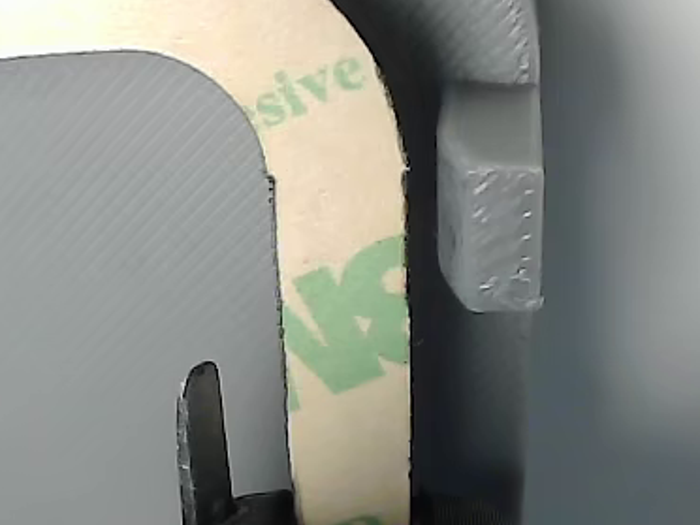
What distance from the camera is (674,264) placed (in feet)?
0.58

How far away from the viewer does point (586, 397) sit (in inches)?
7.39

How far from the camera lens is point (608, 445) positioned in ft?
0.63

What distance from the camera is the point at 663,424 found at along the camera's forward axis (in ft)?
0.62

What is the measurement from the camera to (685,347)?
18.2 cm

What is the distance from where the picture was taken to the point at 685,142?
0.552 ft

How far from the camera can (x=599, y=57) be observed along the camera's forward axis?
0.540ft

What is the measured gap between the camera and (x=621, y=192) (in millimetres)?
173

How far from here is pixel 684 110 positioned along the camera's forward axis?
16.6cm
